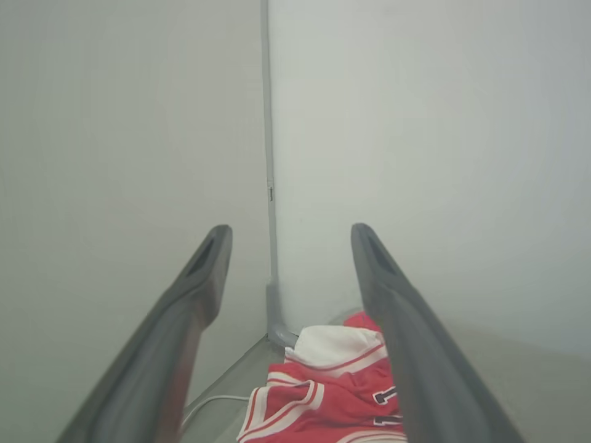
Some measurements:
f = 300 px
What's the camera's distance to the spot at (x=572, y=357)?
38.8cm from the camera.
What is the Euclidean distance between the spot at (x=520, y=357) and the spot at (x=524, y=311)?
Around 23.2cm.
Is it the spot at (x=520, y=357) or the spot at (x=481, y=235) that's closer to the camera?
The spot at (x=520, y=357) is closer.
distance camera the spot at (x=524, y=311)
Roughly 57.8cm from the viewpoint.
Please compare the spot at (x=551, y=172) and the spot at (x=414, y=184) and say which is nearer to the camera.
Looks like the spot at (x=551, y=172).
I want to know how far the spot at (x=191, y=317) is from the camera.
It's about 7.4cm away.
